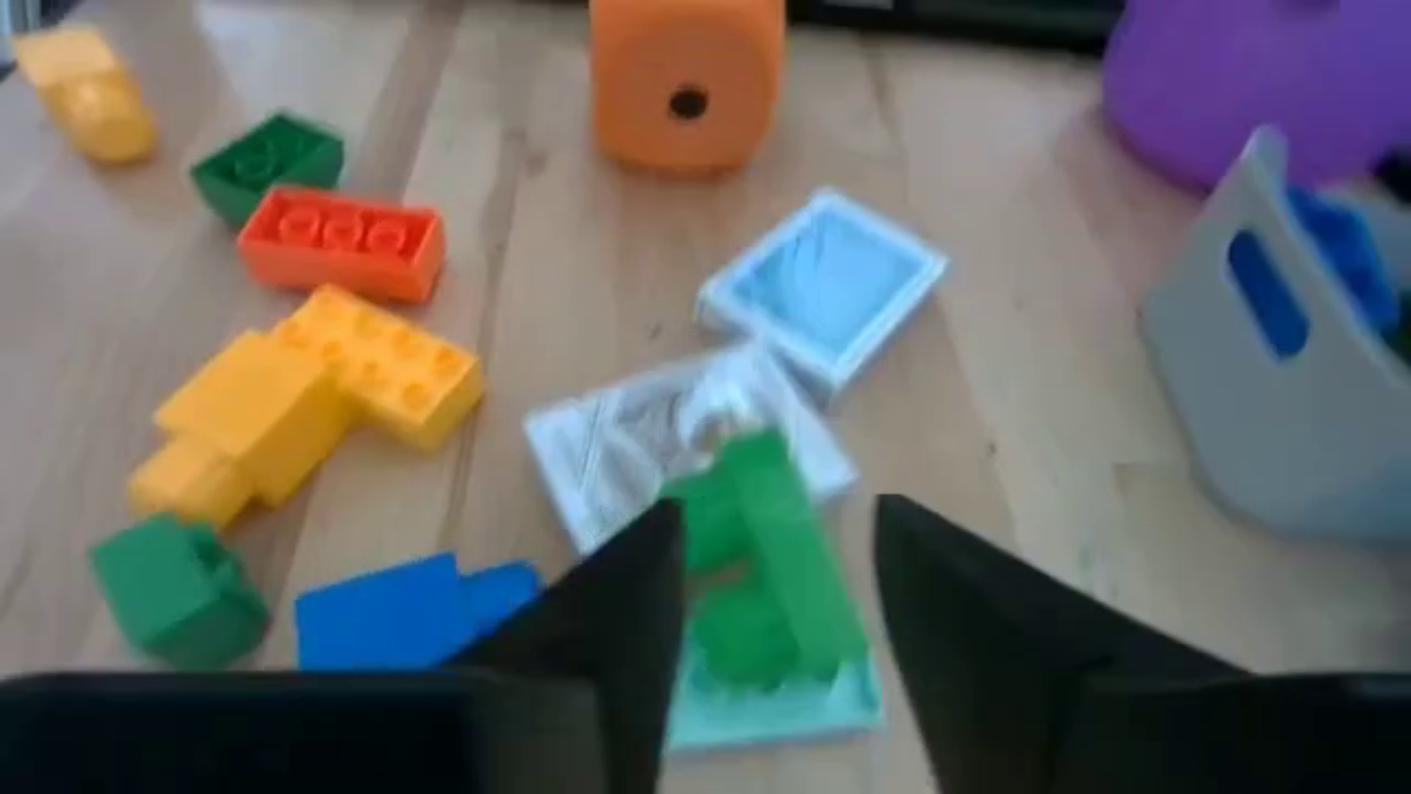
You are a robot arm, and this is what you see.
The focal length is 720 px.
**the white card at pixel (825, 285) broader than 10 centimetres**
nope

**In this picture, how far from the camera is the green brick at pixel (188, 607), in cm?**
Around 17.0 centimetres.

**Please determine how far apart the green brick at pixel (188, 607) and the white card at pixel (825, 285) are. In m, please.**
Close to 0.223 metres.

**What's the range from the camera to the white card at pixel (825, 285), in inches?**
Close to 11.0 inches.

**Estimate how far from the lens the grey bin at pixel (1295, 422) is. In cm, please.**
Around 24.1 centimetres.

